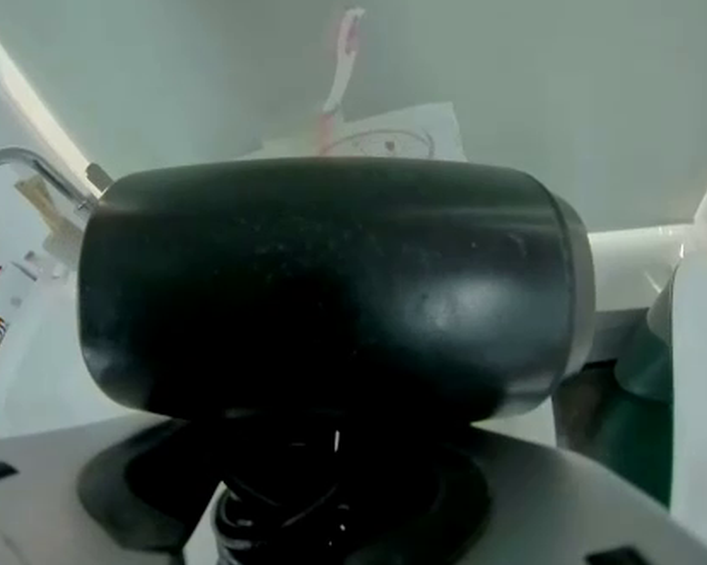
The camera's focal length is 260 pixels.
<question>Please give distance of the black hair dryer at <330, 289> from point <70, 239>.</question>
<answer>23.0 in</answer>
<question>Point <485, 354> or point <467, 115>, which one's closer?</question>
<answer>point <485, 354></answer>
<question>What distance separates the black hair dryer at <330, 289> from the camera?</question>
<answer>2.2 in</answer>
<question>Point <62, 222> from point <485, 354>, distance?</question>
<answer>24.6 in</answer>
